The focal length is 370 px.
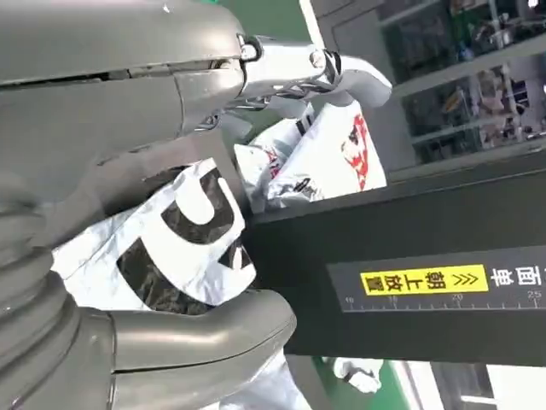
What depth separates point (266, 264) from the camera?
0.346 metres

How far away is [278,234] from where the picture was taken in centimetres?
32.7

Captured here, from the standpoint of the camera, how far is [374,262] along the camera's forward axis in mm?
285

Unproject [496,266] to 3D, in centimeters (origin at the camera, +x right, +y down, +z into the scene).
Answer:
(15.2, 4.1, 23.7)

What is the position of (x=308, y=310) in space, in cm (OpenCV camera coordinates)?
(3.3, 9.8, 33.9)

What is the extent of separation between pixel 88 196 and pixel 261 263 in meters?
0.162

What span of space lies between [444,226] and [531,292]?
0.070m

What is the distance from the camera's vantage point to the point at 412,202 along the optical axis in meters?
0.253

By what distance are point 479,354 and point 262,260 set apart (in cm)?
19.5

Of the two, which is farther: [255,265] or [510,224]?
[255,265]

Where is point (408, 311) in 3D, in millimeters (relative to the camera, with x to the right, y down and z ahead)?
(108, 85, 284)

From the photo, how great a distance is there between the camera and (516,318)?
24.3 centimetres

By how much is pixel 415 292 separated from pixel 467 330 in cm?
4.7

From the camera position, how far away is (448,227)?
0.245m

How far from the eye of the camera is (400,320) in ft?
0.955

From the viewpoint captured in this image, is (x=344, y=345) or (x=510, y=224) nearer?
(x=510, y=224)

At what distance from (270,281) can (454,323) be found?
6.42 inches

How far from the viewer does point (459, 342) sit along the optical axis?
271 millimetres

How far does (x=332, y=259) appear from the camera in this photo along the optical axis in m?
0.305

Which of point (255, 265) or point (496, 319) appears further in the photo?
point (255, 265)

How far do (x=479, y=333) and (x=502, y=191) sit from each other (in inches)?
4.41
